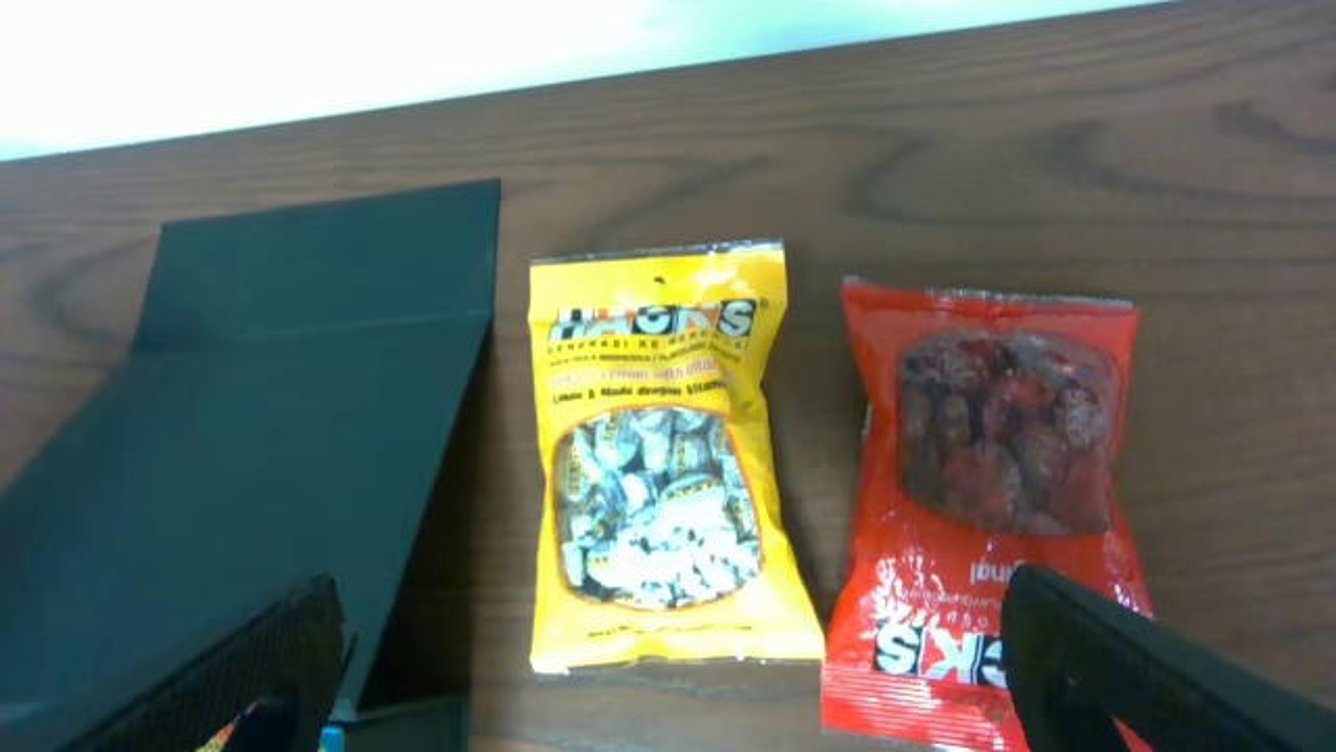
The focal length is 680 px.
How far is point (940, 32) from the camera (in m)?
0.341
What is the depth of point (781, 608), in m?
0.240
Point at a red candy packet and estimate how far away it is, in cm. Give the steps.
Pixel: (994, 372)
Edges: (857, 511), (1125, 526)
Size in pixels = sqrt((1125 - 857)^2 + (526 - 511)^2) = 268 px
True size: about 9.0 cm
Distance = focal length * true size / size in pixels = 680 * 9.0 / 268 = 22.8 cm
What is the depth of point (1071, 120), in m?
0.313
